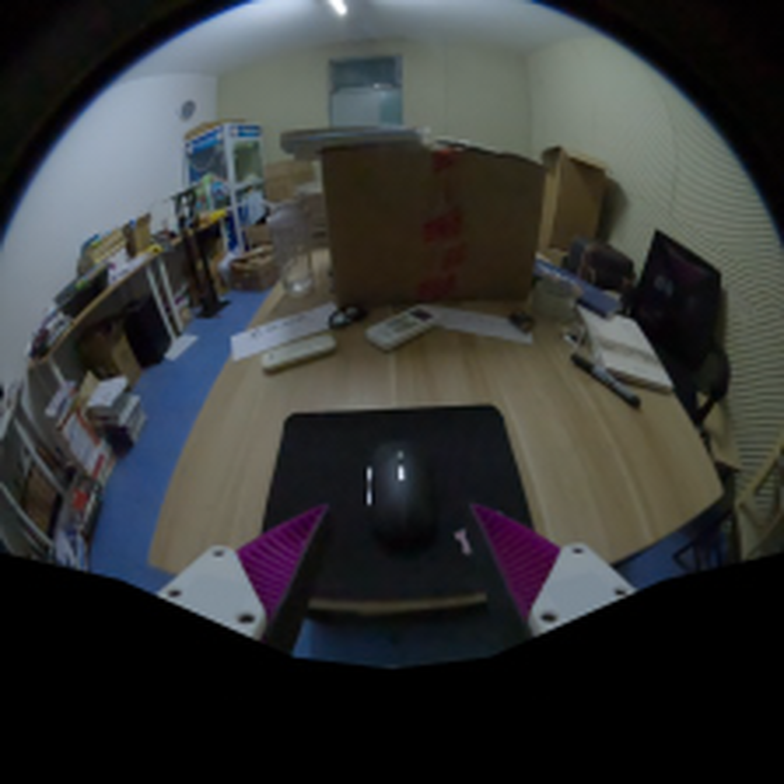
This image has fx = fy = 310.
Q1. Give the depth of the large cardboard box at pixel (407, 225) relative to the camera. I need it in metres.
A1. 0.464 m

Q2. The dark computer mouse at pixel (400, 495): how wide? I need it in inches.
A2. 2.1 in

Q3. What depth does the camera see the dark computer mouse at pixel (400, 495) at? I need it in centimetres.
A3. 24.3 cm

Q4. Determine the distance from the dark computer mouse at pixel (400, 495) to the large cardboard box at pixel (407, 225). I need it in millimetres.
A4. 427 mm

